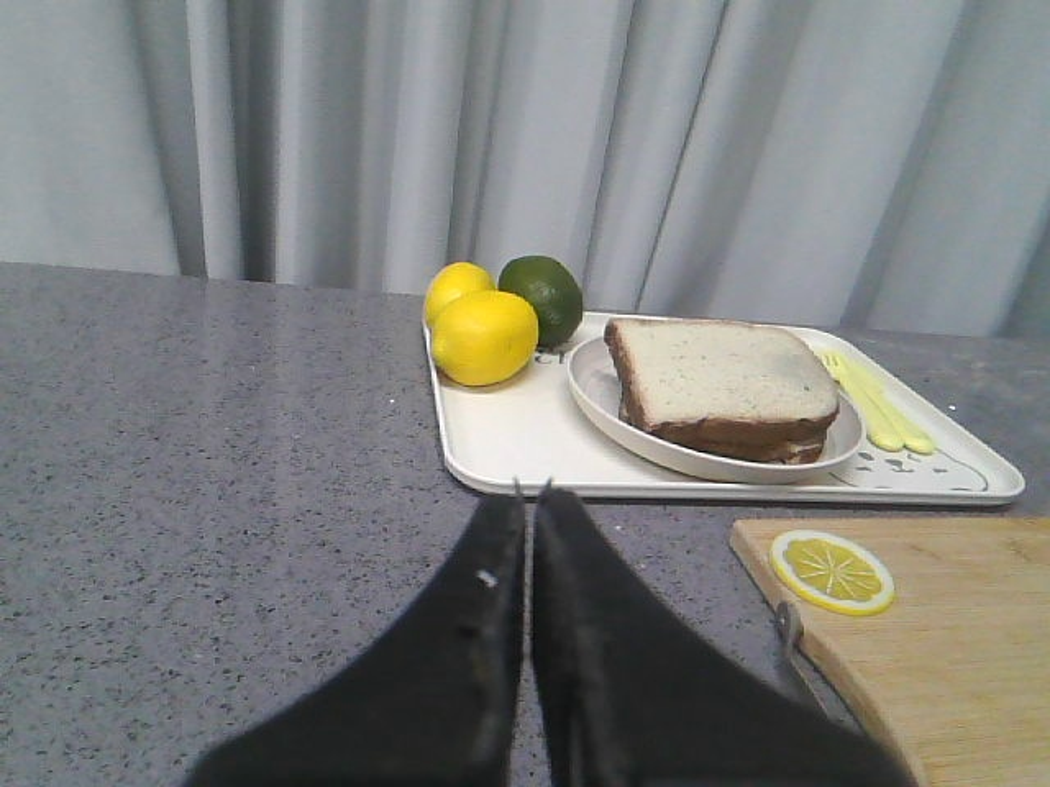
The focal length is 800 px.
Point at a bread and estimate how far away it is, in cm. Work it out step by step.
Position in the image: (716, 386)
Endpoints: (616, 372), (837, 404)
Span in the image = sqrt((837 - 616)^2 + (404 - 372)^2) = 223 px
Physical span ≈ 13.9 cm
Distance = focal length * physical span / span in the image = 800 * 13.9 / 223 = 49.9 cm
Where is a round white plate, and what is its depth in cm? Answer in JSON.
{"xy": [593, 373], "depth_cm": 58.7}
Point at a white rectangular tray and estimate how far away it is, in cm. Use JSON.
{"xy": [515, 435], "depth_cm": 50.4}
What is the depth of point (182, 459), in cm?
43.7
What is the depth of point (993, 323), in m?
0.851
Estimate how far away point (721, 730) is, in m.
0.062
